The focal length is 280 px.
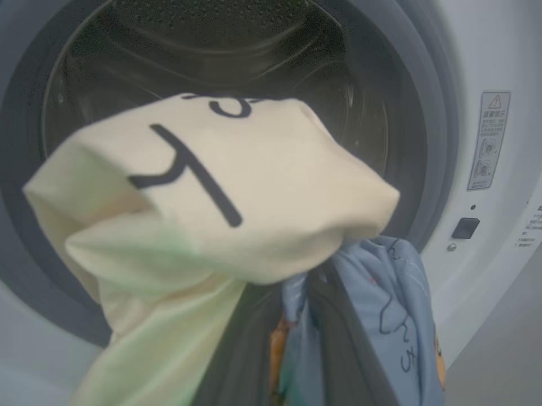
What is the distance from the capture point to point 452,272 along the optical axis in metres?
0.258

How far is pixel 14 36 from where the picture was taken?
0.123m

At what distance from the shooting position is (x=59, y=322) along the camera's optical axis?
0.211 m

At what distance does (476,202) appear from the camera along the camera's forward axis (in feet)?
0.716

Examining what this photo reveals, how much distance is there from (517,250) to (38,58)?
374mm

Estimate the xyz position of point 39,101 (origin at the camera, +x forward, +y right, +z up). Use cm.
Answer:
(16.0, -12.7, 5.6)

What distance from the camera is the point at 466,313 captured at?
27.0 centimetres

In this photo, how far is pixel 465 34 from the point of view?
147mm

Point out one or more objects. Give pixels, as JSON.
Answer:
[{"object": "dark drum", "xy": [222, 51]}]

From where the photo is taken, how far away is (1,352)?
0.214m

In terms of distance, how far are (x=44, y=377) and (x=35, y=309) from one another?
0.079 meters

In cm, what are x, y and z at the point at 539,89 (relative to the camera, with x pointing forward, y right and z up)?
(16.4, 18.5, 7.8)

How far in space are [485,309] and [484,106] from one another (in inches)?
8.95

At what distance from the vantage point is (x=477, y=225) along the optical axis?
0.758ft

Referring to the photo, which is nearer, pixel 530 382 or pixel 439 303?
pixel 439 303

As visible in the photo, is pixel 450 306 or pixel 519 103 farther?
pixel 450 306

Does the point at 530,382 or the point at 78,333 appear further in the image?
the point at 530,382

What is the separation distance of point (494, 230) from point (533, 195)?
4.4 cm
